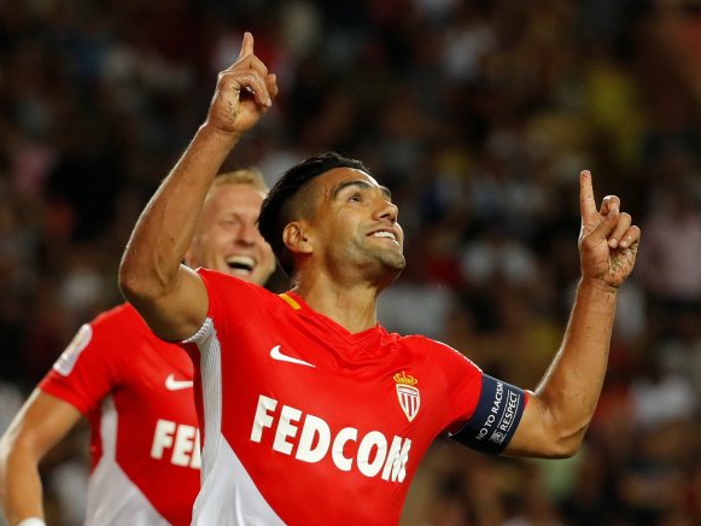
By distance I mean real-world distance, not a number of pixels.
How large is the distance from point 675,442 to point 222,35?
771 cm

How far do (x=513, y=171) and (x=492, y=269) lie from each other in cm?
195

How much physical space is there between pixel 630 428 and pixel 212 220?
885 cm

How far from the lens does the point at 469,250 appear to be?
22.2 m

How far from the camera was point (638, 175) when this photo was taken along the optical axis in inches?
965

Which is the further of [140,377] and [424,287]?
[424,287]

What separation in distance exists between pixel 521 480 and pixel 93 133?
21.3 feet

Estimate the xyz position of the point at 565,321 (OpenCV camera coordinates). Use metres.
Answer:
(1.59, 0.43, 21.54)

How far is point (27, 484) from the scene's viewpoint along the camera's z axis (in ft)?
32.9

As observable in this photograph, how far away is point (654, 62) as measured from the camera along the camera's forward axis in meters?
26.9

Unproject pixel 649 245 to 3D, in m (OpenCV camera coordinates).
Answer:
(2.35, -0.14, 22.85)

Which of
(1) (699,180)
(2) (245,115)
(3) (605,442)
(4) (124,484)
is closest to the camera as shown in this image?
(2) (245,115)

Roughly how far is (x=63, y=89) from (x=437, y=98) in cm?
337

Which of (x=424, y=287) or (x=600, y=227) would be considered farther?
(x=424, y=287)

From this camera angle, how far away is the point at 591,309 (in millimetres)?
9002

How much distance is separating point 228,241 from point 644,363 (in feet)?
34.5

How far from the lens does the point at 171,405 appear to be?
1019 cm

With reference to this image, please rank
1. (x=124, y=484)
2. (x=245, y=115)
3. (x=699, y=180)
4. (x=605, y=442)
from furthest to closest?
(x=699, y=180)
(x=605, y=442)
(x=124, y=484)
(x=245, y=115)

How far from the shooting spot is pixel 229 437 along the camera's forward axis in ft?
26.7

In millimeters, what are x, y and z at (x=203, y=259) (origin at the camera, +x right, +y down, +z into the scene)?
(-559, -11, 11045)

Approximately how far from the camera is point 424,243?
2194 cm

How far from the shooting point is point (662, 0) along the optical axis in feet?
90.8

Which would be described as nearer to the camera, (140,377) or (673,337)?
(140,377)
